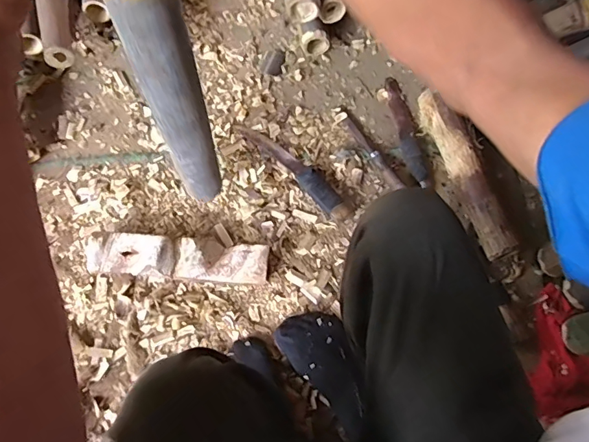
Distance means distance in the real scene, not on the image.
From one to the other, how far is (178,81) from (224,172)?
0.369 metres

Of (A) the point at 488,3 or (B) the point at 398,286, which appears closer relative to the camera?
(A) the point at 488,3

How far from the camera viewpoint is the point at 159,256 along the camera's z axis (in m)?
0.746

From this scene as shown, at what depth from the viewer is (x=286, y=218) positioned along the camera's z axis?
32.78 inches

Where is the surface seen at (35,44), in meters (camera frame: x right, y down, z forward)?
(-0.484, -0.329, 0.835)

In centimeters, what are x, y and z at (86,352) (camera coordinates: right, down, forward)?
(-33.5, 21.2, 72.2)

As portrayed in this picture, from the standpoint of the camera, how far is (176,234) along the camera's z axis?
805 mm

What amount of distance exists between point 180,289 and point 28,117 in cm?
47.5

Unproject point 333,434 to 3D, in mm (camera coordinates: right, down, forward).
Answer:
(61, 333, 699)

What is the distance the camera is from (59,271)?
77.0cm

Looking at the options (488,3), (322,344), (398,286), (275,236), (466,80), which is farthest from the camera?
(275,236)

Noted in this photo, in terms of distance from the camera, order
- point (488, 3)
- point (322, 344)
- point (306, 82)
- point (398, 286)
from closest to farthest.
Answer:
point (488, 3) < point (398, 286) < point (322, 344) < point (306, 82)

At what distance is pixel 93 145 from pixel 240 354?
498 mm

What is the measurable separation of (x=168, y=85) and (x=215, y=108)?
1.398 feet

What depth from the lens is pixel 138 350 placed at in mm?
729

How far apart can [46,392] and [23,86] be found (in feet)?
2.911

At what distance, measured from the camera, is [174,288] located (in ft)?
2.531

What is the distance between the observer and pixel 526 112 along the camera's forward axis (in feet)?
0.866

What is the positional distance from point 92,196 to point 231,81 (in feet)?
1.193

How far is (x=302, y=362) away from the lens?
0.702 m

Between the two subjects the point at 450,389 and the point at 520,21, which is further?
the point at 450,389

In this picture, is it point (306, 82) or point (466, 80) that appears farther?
point (306, 82)

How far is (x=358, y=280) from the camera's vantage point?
0.399 m
